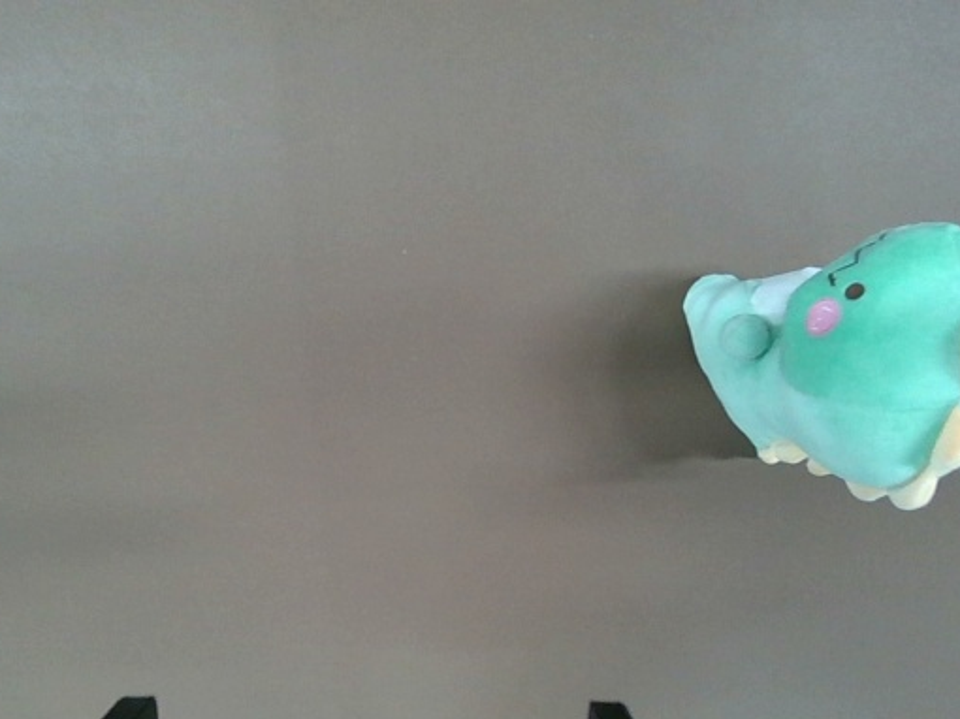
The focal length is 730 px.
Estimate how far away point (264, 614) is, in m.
0.555
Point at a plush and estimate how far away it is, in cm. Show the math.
Location: (872, 367)
Edges: (843, 255), (907, 508)
Size in the image = sqrt((907 - 843)**2 + (508 - 255)**2) = 261 px
Physical size ~ 12.6 cm
Depth = focal length * physical size / size in the image = 730 * 12.6 / 261 = 35.2 cm
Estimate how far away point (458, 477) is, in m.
0.520
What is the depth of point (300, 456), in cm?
51.3
